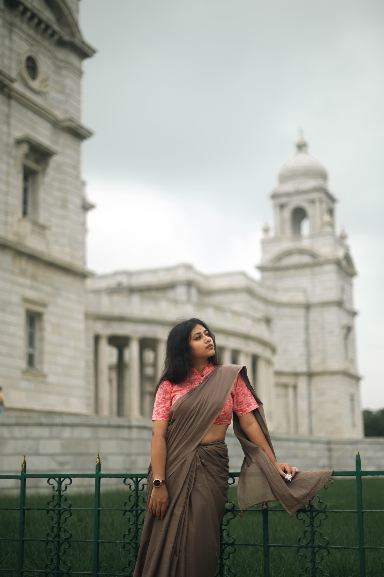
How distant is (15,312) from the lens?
22641 millimetres

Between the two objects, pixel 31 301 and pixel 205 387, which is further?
pixel 31 301

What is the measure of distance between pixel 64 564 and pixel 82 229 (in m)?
20.5

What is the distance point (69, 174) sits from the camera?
2633 cm

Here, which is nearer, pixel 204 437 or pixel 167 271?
pixel 204 437

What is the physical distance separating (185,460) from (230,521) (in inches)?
290

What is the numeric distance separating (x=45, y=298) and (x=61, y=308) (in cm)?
104

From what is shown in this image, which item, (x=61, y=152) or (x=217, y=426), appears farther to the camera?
(x=61, y=152)

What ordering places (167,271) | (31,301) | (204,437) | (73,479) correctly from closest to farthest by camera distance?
(204,437) < (73,479) < (31,301) < (167,271)

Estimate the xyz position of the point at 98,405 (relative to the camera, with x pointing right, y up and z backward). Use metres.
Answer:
(-4.56, -5.68, -33.53)

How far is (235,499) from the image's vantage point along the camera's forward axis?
14.5 m

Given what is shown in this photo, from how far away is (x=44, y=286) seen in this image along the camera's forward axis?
24.2 meters

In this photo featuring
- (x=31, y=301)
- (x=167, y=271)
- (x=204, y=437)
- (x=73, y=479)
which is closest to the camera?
(x=204, y=437)

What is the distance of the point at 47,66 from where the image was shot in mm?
25734

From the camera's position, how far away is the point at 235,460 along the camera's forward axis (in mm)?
23766

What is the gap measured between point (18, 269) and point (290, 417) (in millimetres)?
39484

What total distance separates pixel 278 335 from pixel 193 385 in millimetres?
53439

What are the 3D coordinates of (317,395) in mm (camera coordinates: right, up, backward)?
(10717, -9136, -58750)

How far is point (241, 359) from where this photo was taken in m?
40.5

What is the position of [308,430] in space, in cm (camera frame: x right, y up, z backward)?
(978, -1192, -5806)

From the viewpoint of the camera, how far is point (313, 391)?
58.8 m

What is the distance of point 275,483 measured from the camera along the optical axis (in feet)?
18.6

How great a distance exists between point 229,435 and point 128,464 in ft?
17.4
